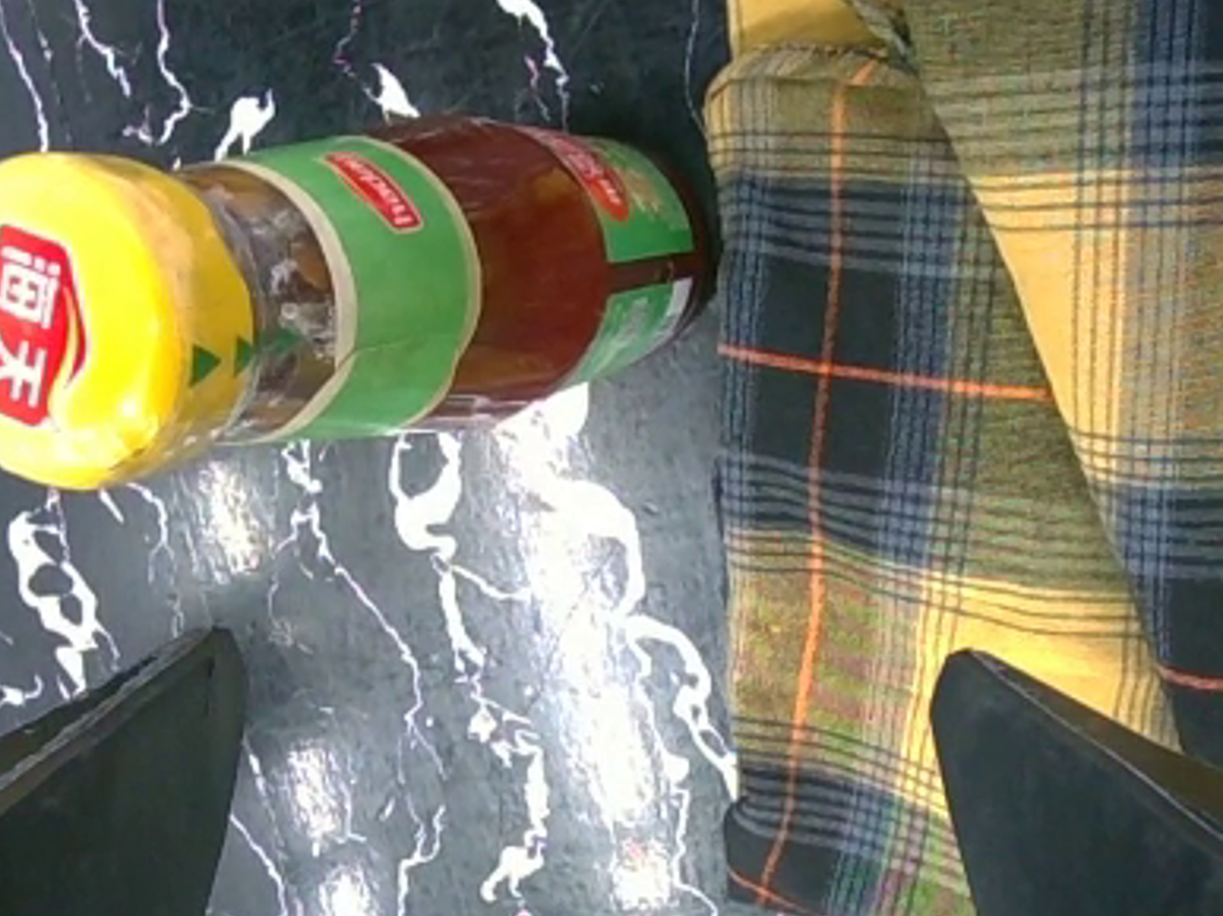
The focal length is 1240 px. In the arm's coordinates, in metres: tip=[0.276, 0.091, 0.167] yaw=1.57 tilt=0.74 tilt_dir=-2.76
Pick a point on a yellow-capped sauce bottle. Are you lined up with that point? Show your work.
Yellow-capped sauce bottle: at (440, 270)
Where the gripper would land if lowered vertically: (775, 496)
Offset right in the picture ≈ -0.024 m
Offset up in the picture ≈ 0.049 m
Picture right, in the arm's axes = (cos(yaw), sin(yaw)) = (cos(1.57), sin(1.57)) = (0.001, 1.000)
Picture up, in the arm's axes = (-sin(yaw), cos(yaw)) = (-1.000, 0.001)
Move = offset right × picture right + offset up × picture up = -0.024 × (0.001, 1.000) + 0.049 × (-1.000, 0.001) = (-0.049, -0.024) m
New position = tip + move = (0.276, 0.091) + (-0.049, -0.024) = (0.227, 0.067) m
Length of the move = √((-0.049)² + (-0.024)²) = 0.055 m
Lined up (within 0.02 m)? 0.055 ≥ 0.02, so no
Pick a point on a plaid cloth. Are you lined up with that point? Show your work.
Plaid cloth: at (1158, 260)
Where the gripper would land if lowered vertically: (775, 496)
Offset right in the picture ≈ 0.071 m
Offset up in the picture ≈ 0.050 m
Picture right, in the arm's axes = (cos(yaw), sin(yaw)) = (cos(1.57), sin(1.57)) = (0.001, 1.000)
Picture up, in the arm's axes = (-sin(yaw), cos(yaw)) = (-1.000, 0.001)
Move = offset right × picture right + offset up × picture up = 0.071 × (0.001, 1.000) + 0.050 × (-1.000, 0.001) = (-0.050, 0.071) m
New position = tip + move = (0.276, 0.091) + (-0.050, 0.071) = (0.226, 0.162) m
Length of the move = √((-0.050)² + 0.071²) = 0.087 m
Lined up (within 0.02 m)? 0.087 ≥ 0.02, so no
